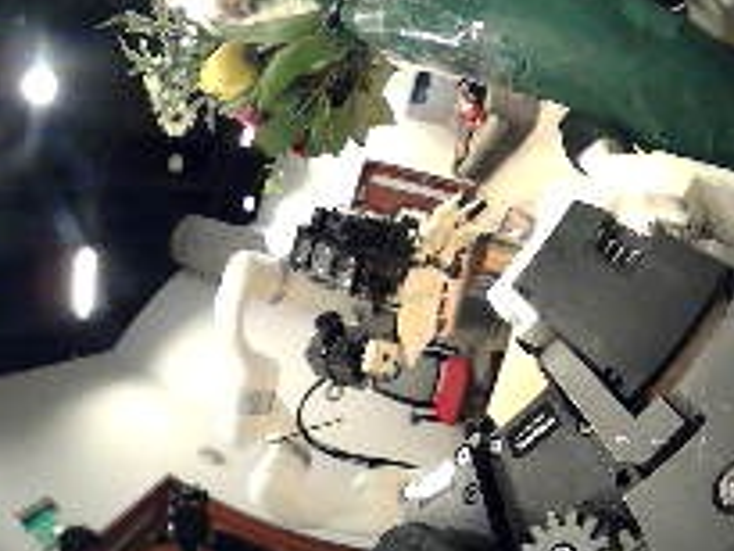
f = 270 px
<question>distance camera the spot at pixel <195, 391>
(in metres) Leave out the unit.</question>
<answer>2.04</answer>
<question>distance camera the spot at pixel <191, 420>
(in metres) Leave out the unit.</question>
<answer>1.83</answer>
<question>distance camera the spot at pixel <202, 334>
(in metres) Leave out the unit.</question>
<answer>2.52</answer>
<question>distance camera the spot at pixel <492, 341>
(in metres) Leave out the unit.</question>
<answer>2.36</answer>
<question>distance camera the spot at pixel <388, 427>
(in metres) Leave out the unit.</question>
<answer>2.17</answer>
<question>distance camera the spot at pixel <173, 230>
(in metres) Leave out the unit.</question>
<answer>3.13</answer>
<question>How far from the camera would you say the spot at pixel <341, 491> is, in metres? Leave out the unit.</question>
<answer>1.67</answer>
